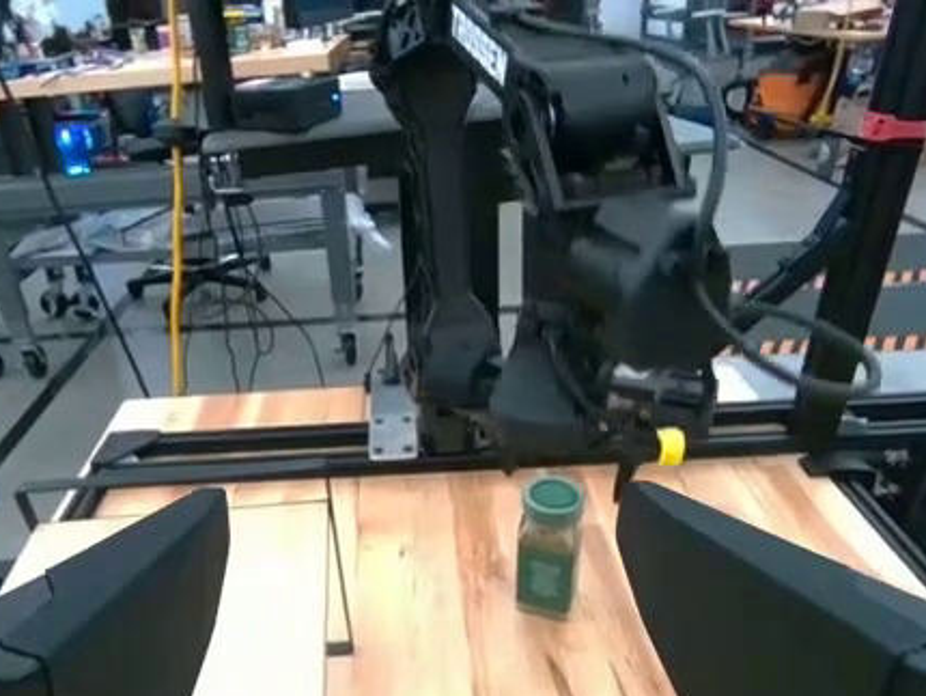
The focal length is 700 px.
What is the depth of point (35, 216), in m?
2.373
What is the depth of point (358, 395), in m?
0.877
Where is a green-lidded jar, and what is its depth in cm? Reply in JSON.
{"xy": [552, 496], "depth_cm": 51.5}
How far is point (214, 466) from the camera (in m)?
0.744
